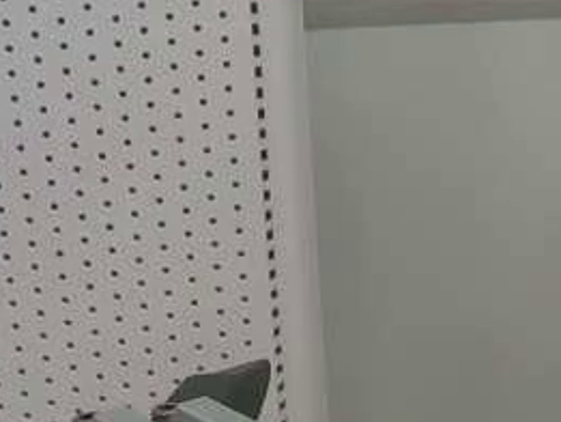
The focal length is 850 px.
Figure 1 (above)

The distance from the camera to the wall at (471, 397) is 1.158 m.
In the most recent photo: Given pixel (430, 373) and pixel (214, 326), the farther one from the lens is pixel (430, 373).
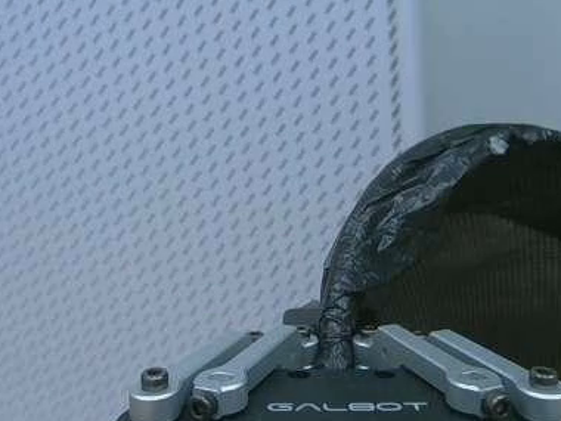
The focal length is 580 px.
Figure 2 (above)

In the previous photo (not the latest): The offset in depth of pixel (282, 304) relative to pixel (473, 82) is -0.467 m.
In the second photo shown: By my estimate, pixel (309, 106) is 0.519 m from the camera.
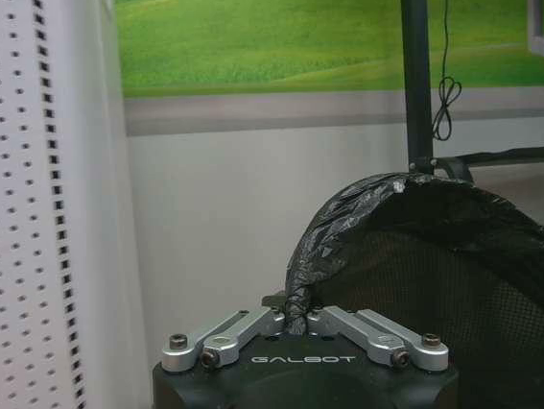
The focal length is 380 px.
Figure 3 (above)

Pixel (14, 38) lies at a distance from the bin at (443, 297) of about 0.424 m.
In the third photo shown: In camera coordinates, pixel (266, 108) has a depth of 0.903 m.
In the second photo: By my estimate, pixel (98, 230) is 0.587 m from the camera.
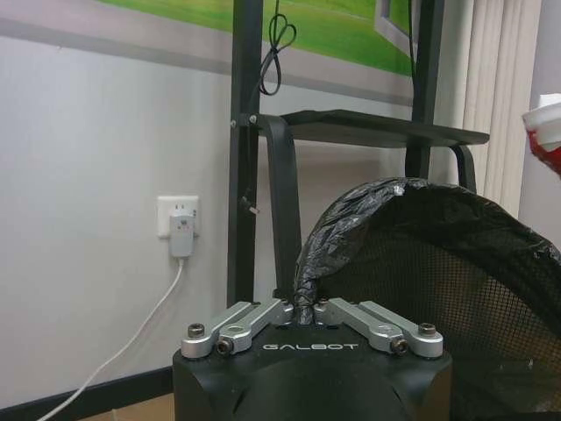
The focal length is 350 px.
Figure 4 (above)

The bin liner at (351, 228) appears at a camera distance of 0.196 m.
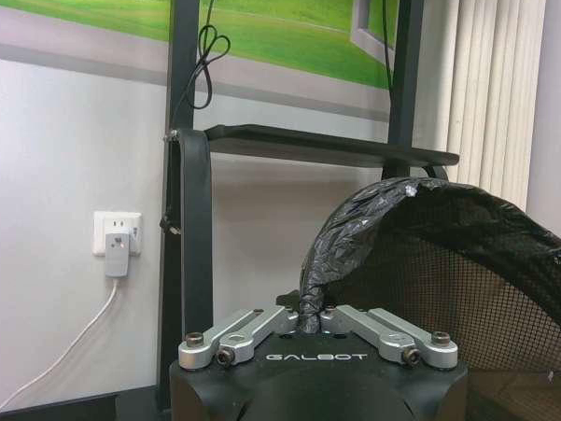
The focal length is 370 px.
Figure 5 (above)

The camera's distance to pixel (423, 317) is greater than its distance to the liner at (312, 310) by 0.127 m.
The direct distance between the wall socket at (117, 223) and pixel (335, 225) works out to 0.623 m.
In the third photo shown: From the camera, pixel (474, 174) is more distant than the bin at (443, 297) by 0.720 m.
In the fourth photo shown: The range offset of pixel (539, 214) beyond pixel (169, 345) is 0.355 m.
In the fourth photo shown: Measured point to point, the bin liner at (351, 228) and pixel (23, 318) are 0.663 m apart.
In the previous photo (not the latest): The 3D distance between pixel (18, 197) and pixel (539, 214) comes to 1.376 m.
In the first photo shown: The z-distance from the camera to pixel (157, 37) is 0.563 m.
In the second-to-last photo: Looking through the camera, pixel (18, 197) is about 0.575 m away.
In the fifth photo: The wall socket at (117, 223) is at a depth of 0.718 m.
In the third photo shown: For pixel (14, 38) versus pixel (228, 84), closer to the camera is pixel (14, 38).
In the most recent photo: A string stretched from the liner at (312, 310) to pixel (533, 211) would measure 1.125 m.
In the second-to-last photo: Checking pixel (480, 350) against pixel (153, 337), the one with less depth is pixel (480, 350).
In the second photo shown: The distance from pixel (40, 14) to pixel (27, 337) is 0.336 m.
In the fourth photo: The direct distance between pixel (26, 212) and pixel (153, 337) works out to 0.339 m.
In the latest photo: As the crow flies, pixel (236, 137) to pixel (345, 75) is 0.525 m.
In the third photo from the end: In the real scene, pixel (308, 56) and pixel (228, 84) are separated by 0.207 m, point to point.
